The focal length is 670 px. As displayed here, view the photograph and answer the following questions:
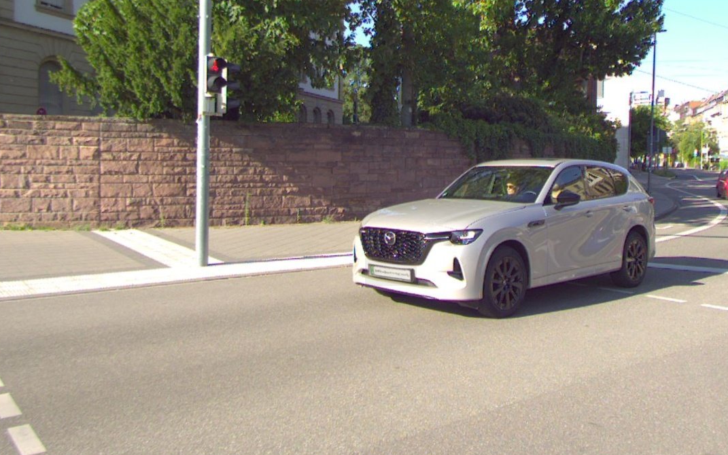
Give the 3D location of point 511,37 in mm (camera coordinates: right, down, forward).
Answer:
(6793, -8368, 30252)

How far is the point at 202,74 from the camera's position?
33.7ft

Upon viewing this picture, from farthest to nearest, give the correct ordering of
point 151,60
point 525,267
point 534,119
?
point 534,119 > point 151,60 > point 525,267

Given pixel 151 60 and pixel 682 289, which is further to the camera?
pixel 151 60

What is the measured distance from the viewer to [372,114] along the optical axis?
18.1 m

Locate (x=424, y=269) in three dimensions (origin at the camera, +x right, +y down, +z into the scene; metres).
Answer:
(0.63, 0.42, 7.11)

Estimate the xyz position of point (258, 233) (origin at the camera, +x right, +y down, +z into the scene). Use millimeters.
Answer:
(-2152, 112, 13919)

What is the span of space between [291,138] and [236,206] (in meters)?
1.97

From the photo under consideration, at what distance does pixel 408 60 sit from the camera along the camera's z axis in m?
17.7

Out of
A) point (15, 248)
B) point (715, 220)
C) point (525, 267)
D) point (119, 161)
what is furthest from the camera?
point (715, 220)

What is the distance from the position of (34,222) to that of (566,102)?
79.0 ft

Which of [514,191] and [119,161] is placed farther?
[119,161]

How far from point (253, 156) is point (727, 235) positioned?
11044 mm

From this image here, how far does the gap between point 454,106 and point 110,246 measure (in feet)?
45.8

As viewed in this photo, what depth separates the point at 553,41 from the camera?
32.5 m

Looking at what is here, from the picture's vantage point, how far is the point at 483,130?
1890 centimetres

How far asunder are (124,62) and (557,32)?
973 inches

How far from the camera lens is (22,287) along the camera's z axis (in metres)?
8.55

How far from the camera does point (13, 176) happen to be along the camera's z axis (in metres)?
13.9

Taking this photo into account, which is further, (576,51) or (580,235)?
(576,51)

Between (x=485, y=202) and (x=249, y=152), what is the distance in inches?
358

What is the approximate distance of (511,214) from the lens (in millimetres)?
7208

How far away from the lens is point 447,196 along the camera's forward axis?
8254 millimetres
